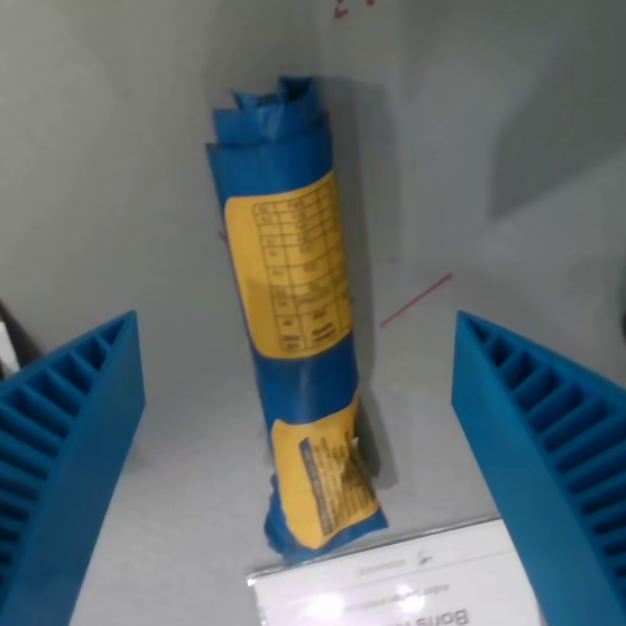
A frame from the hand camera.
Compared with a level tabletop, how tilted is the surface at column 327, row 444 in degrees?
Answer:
11 degrees.
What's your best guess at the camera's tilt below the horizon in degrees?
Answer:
69 degrees.
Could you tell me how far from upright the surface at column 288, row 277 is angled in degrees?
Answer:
77 degrees.
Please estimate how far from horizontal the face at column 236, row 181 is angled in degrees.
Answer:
44 degrees.
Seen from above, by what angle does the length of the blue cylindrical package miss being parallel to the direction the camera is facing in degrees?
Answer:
5 degrees.
